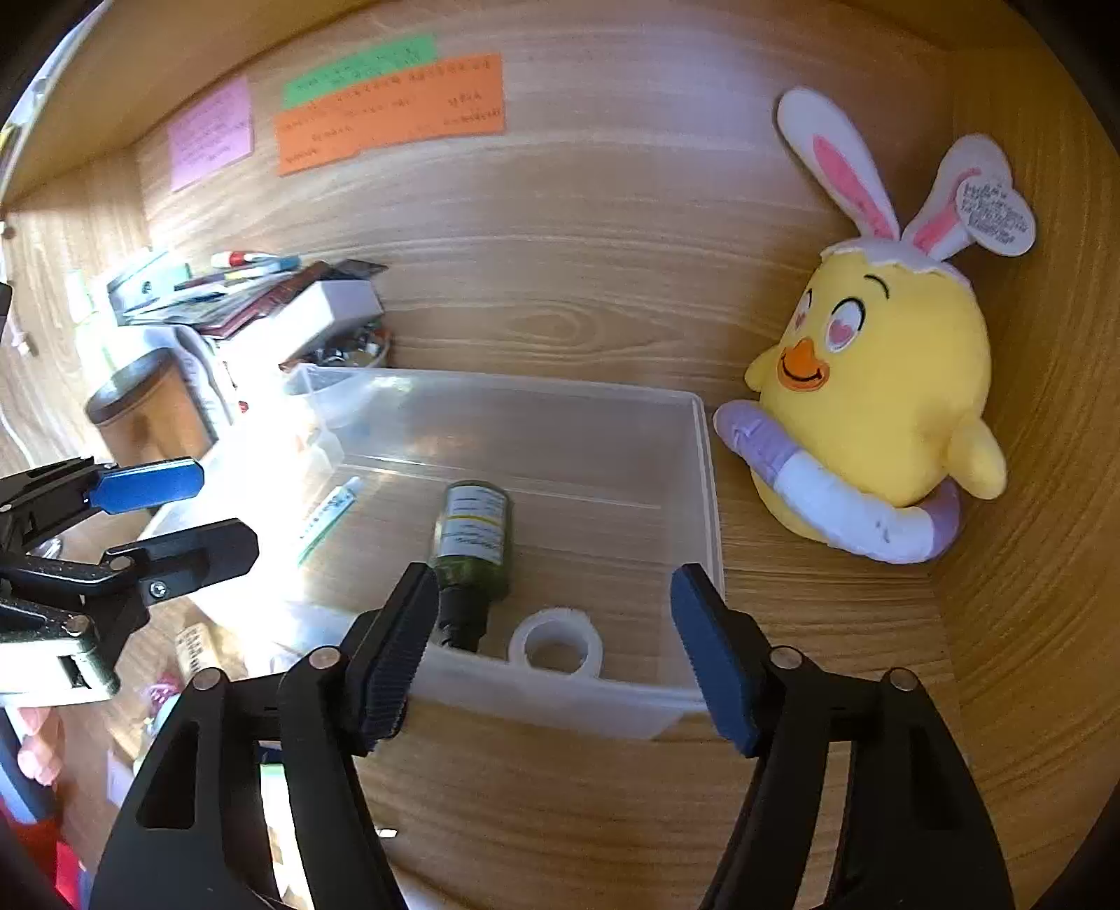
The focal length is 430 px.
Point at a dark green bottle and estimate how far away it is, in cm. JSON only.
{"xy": [472, 542], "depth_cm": 18.7}
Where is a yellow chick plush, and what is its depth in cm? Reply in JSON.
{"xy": [873, 383], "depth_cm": 15.2}
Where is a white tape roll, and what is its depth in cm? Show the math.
Position in the image: (565, 627)
Edge pixels: (514, 631), (602, 647)
Apparent size = √((602 - 514)² + (647 - 631)²) = 89 px
Physical size ≈ 3.7 cm
Distance = focal length · physical size / apparent size = 430 · 3.7 / 89 = 17.9 cm
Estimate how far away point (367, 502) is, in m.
0.263
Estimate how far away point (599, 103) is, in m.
0.205
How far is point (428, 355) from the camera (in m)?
0.355
